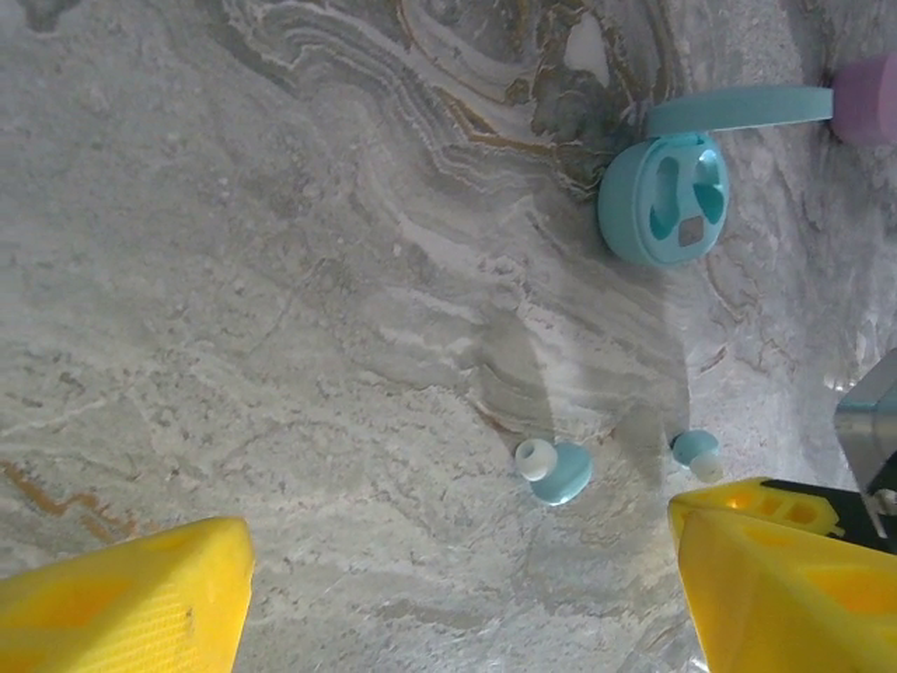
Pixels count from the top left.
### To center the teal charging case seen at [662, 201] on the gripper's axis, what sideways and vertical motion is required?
Right by 6.2 centimeters, then up by 3.6 centimeters.

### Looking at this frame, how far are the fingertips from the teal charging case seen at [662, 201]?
12.6 centimeters.

